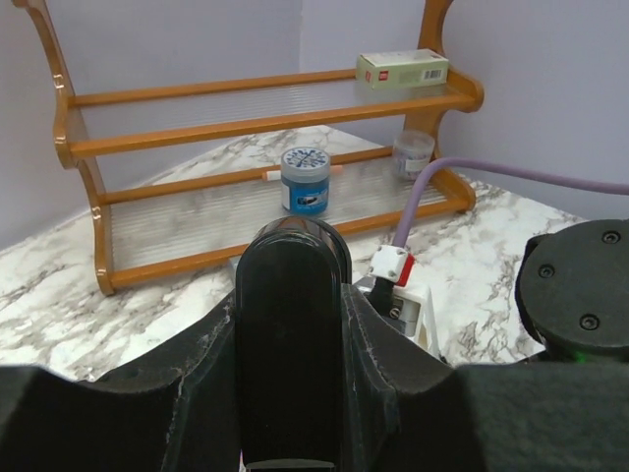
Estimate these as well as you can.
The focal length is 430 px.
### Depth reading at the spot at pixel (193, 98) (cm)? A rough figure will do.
53 centimeters.

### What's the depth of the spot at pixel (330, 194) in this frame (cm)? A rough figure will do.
62 centimeters.

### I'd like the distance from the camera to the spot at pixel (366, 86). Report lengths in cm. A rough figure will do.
56 centimeters.

